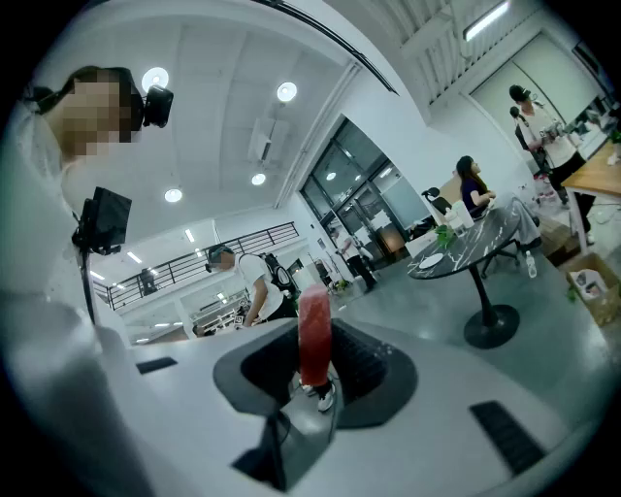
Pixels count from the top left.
distance from camera to the spot at column 318, row 203? (Unit: feet) Number only.
=> 19.5
Point to a plate, then give the depth in feet.
=> column 427, row 261, 2.5ft
Which lies at a shorter distance from the camera: the spot at column 420, row 184 or the spot at column 308, row 234?
=> spot at column 420, row 184
